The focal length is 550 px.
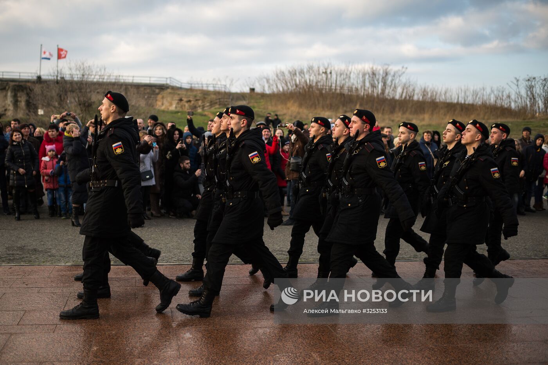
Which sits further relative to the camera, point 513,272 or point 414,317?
point 513,272

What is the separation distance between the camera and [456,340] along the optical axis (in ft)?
15.8

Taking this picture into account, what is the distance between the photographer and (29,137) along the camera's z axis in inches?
518

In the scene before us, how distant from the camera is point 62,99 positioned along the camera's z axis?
37125mm

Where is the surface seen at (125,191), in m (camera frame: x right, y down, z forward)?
(-1.37, 0.08, 5.04)

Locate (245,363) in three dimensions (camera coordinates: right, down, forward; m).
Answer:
(-0.22, 1.39, 4.20)

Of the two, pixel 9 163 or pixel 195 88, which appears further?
pixel 195 88

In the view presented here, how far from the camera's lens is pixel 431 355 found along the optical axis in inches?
175

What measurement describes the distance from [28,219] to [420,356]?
359 inches

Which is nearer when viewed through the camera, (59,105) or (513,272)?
(513,272)

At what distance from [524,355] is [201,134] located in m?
10.3

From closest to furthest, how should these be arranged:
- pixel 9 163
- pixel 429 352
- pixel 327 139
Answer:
pixel 429 352
pixel 327 139
pixel 9 163

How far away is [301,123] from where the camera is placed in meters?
12.2

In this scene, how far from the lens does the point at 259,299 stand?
19.7 ft

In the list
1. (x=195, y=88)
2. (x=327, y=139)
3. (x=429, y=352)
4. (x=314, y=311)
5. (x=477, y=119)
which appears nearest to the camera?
(x=429, y=352)

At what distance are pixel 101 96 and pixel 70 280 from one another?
1311 inches

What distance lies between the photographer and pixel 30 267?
7141 millimetres

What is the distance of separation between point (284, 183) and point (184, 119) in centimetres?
3397

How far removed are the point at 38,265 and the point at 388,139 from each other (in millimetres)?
9524

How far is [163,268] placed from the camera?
734 centimetres

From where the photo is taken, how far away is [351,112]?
39375mm

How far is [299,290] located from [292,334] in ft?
4.41

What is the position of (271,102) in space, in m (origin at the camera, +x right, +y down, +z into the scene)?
(-0.21, -6.46, 44.00)
